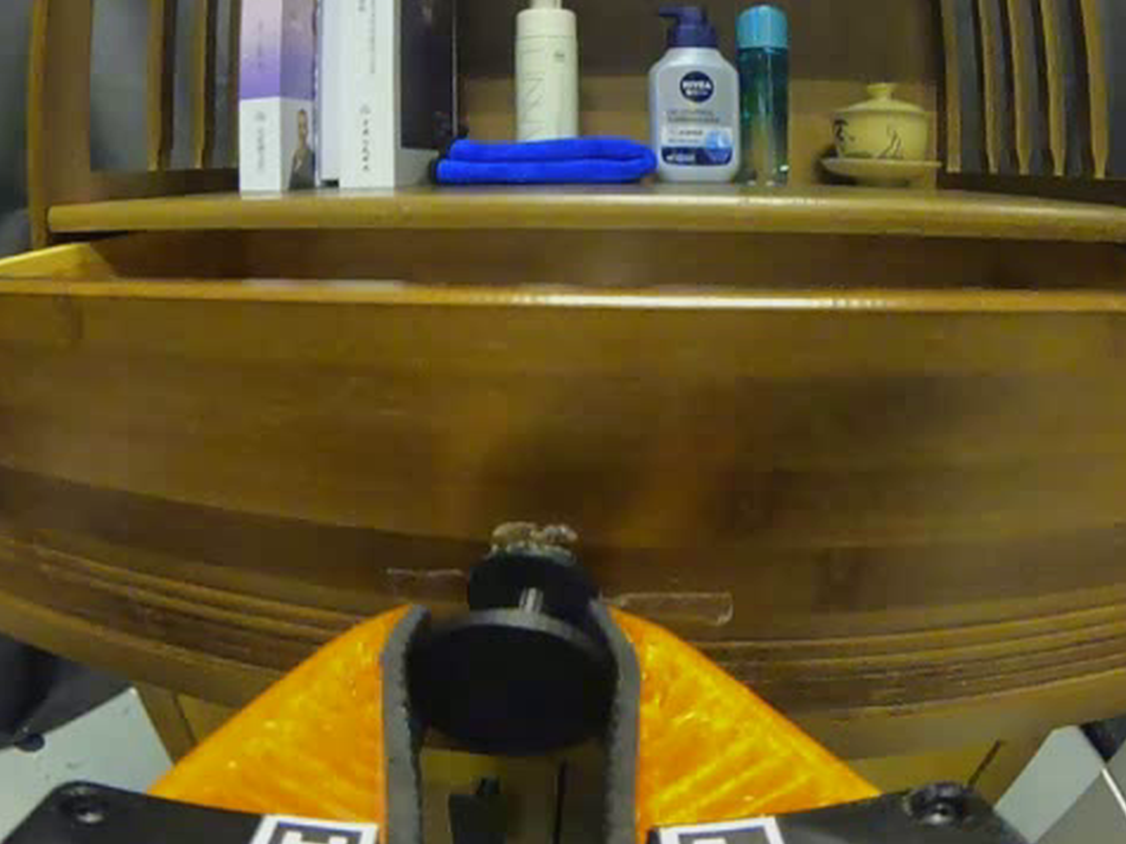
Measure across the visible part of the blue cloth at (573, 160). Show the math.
Real span ≈ 14.7 cm
Endpoints: (442, 160), (653, 160)
Apparent span = 653 - 442 = 211 px
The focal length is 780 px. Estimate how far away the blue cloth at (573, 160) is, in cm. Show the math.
Depth = focal length × real span / apparent span = 780 × 14.7 / 211 = 54.3 cm
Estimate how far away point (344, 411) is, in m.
0.15
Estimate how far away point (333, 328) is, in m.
0.15
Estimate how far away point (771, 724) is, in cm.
9.6
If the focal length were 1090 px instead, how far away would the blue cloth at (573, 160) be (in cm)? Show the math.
Depth = focal length × real span / apparent span = 1090 × 14.7 / 211 = 75.9 cm
